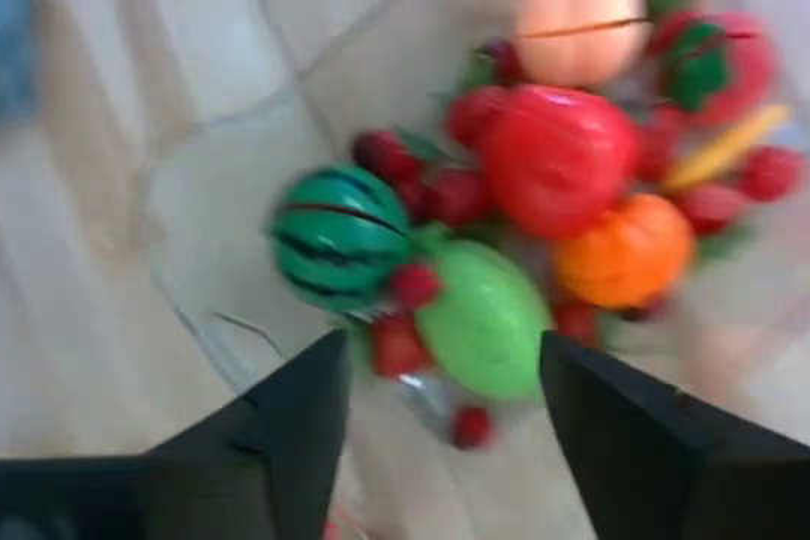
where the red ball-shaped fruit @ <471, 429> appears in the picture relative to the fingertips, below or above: below
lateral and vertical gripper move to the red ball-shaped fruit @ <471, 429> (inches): right by 1, down by 4
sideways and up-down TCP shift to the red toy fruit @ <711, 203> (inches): right by 5, up by 0
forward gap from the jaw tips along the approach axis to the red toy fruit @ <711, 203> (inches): 4
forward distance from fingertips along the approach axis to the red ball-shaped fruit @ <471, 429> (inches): 3
